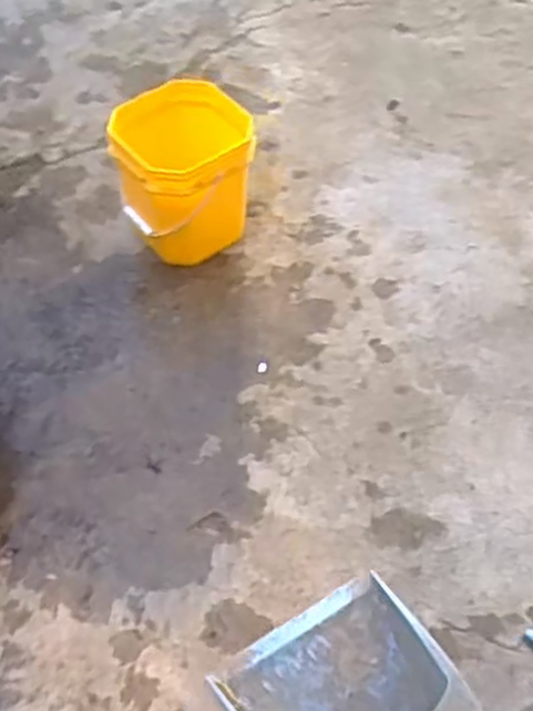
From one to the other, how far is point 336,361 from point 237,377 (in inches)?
7.34

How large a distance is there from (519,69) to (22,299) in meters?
1.31

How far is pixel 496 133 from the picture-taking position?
1934mm

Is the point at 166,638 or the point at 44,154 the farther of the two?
the point at 44,154

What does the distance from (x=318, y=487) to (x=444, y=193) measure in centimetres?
75.7

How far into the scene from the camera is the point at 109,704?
121.6cm

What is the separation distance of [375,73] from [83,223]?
814 mm

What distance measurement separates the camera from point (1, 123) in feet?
6.47

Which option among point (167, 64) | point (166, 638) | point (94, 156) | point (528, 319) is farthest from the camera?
point (167, 64)

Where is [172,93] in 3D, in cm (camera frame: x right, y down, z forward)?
(-18.6, -51.6, 165.3)

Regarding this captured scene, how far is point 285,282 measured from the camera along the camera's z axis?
168.8 cm

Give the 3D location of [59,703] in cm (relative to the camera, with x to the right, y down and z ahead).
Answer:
(-30.0, 50.5, 121.5)

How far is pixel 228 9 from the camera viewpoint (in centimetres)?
223.2

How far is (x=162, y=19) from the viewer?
220.4 cm

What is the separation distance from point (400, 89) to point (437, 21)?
1.028ft

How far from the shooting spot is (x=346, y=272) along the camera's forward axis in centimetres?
170.3

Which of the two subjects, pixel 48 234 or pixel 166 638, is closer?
pixel 166 638

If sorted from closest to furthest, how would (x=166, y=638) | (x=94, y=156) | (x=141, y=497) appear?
(x=166, y=638) < (x=141, y=497) < (x=94, y=156)

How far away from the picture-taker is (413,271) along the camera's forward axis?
1700mm

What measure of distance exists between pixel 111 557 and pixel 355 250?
0.79m

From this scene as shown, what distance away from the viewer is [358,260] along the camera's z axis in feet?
5.64

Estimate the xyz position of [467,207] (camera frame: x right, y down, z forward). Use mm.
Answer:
(423, -312, 1799)

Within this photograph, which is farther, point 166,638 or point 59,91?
point 59,91
